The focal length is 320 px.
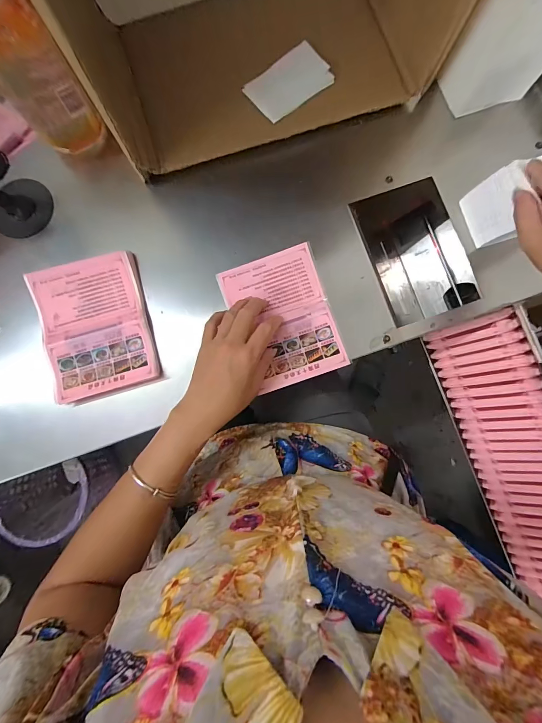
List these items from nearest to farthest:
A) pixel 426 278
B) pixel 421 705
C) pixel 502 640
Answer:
pixel 421 705 < pixel 502 640 < pixel 426 278

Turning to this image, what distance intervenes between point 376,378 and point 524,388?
60.2cm

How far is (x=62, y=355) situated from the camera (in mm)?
385

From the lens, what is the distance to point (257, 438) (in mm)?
423

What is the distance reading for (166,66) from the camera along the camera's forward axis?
42.2cm

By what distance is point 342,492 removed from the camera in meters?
0.301

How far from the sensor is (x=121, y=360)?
1.275 feet

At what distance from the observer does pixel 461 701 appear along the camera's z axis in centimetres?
14.3

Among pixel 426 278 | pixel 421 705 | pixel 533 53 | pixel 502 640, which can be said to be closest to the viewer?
pixel 421 705

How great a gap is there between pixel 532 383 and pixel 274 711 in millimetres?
475

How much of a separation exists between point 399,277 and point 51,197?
557 mm

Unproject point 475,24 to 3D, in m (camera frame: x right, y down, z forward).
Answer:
(0.233, -0.384, 0.362)

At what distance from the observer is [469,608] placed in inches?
7.40

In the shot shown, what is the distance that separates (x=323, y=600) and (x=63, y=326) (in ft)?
1.300

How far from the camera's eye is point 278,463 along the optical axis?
1.237ft

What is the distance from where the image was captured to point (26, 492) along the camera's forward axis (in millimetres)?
935

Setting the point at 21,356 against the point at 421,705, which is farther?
the point at 21,356

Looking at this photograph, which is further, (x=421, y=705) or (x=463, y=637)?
(x=463, y=637)

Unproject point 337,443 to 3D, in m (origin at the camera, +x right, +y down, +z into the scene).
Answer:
(0.088, 0.108, 0.419)

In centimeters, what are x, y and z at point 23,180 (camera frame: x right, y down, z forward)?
(-31.5, -22.9, 40.3)

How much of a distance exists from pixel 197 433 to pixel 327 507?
14.6cm

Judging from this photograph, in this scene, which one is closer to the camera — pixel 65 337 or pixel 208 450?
pixel 65 337

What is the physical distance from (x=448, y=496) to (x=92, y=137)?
1297 mm
